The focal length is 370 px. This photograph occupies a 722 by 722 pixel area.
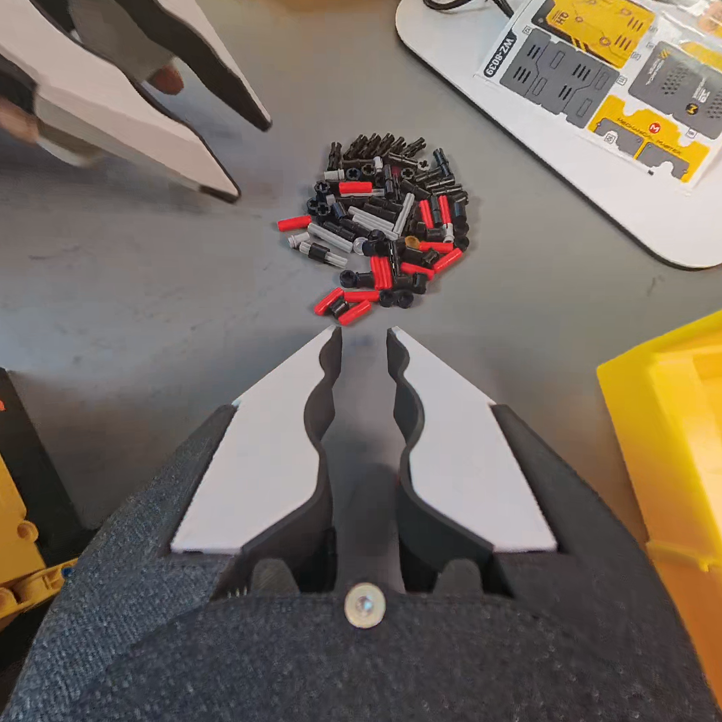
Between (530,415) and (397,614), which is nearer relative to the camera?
(397,614)

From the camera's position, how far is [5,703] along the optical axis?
129mm

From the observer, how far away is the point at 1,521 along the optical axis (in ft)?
0.346

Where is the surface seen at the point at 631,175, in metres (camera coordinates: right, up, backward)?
(0.139, 0.095, -0.188)

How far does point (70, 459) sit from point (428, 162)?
21.0cm

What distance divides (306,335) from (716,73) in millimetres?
259

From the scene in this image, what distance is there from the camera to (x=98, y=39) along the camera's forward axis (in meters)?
0.156

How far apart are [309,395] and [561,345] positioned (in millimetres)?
129

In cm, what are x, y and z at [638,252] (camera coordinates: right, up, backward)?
(13.9, 5.4, -18.2)

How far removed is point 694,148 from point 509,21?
119 millimetres

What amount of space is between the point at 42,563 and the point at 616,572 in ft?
0.480

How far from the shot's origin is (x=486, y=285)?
17.6 cm

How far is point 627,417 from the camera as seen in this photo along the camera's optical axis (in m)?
0.125

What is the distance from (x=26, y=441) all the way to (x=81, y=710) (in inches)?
5.52

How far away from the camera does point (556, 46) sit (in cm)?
19.8

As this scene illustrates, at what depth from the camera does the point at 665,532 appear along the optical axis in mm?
115

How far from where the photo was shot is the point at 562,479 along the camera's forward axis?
7.4 centimetres

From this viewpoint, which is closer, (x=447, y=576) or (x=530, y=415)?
(x=447, y=576)

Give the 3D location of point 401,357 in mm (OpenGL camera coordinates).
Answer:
(13, 1, -119)

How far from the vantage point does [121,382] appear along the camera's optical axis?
16.0 centimetres
